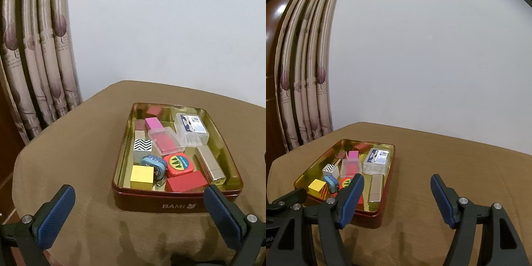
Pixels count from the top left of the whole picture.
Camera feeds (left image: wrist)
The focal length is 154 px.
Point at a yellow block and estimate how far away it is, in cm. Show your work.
Location: (142, 177)
Edge pixels: (130, 176), (153, 178)
Size in pixels = sqrt((153 - 130)^2 + (178 - 176)^2) = 23 px
True size ≈ 3.0 cm
Distance from the camera = focal length * true size / size in pixels = 154 * 3.0 / 23 = 20.1 cm
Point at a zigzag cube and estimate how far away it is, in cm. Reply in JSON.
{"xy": [142, 146], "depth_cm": 24.5}
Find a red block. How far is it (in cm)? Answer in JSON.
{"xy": [187, 182], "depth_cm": 20.7}
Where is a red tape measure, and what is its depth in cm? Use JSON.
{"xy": [178, 164], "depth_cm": 23.3}
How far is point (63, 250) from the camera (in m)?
0.142
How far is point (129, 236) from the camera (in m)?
0.166
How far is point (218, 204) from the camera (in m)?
0.082
